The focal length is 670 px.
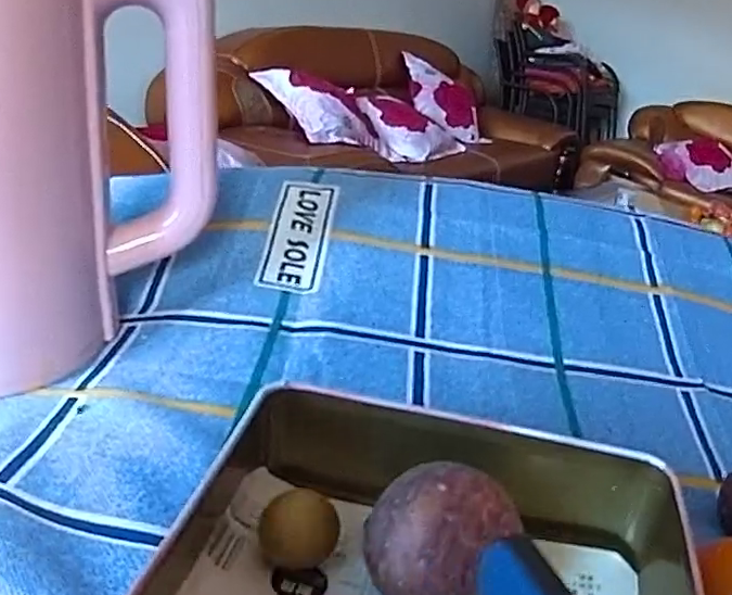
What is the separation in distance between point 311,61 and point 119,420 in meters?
2.653

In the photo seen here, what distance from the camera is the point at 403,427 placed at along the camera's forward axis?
22.9 cm

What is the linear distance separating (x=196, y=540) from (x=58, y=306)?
15.9 cm

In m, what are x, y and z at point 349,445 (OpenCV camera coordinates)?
(-0.005, 0.054, 0.238)

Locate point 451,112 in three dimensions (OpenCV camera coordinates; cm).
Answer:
(42.4, -86.8, 303.8)

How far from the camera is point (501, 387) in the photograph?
328 millimetres

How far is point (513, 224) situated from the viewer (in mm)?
432

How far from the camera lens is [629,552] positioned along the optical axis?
0.737 feet

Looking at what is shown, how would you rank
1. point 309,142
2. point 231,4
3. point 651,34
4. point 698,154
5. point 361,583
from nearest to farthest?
point 361,583 < point 309,142 < point 231,4 < point 698,154 < point 651,34

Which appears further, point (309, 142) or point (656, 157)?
point (656, 157)

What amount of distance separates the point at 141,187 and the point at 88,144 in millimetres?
164

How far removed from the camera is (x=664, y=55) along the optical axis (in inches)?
148.62

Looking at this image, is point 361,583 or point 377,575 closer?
point 377,575

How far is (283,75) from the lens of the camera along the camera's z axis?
2360 millimetres

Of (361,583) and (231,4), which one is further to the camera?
(231,4)

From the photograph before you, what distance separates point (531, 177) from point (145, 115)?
1767 millimetres

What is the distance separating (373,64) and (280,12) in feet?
1.610

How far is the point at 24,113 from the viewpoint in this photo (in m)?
0.246

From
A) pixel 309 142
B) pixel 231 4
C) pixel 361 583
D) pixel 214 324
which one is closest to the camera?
pixel 361 583

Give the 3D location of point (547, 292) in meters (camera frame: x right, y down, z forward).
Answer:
(0.110, -0.004, 0.393)

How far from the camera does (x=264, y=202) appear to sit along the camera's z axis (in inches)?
16.61

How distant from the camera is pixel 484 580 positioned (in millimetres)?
110

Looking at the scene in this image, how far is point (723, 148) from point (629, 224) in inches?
132.33
